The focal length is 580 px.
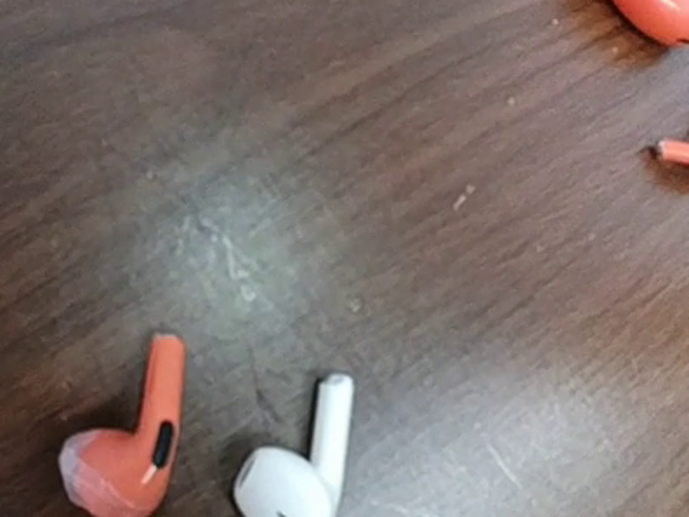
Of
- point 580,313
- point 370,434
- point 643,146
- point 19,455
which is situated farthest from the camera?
point 643,146

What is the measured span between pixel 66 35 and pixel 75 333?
61mm

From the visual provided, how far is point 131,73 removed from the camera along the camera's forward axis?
0.108 m

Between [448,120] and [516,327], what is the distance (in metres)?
0.048

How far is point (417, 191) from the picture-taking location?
0.401ft

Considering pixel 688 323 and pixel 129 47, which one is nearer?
pixel 129 47

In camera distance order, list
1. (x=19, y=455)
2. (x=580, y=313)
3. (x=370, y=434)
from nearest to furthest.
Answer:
(x=19, y=455)
(x=370, y=434)
(x=580, y=313)

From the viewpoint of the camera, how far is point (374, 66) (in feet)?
0.413

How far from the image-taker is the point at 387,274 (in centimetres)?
11.6

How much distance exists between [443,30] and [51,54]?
0.291ft

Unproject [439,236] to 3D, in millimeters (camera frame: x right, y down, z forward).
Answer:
(20, -5, 122)

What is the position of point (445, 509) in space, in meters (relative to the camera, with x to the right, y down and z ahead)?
(0.021, 0.050, 0.109)

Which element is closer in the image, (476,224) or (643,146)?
(476,224)

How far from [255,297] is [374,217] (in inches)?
1.15

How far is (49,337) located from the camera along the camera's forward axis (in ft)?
0.305

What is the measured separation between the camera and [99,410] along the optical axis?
0.093m

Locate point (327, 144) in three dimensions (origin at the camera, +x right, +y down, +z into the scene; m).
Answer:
(-0.003, -0.023, 0.118)

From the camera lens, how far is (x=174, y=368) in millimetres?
92

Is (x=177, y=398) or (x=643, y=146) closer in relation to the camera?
(x=177, y=398)

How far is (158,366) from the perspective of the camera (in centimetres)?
9.1

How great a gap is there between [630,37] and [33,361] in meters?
0.182

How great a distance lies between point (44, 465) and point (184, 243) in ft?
0.155

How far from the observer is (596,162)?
0.142 m
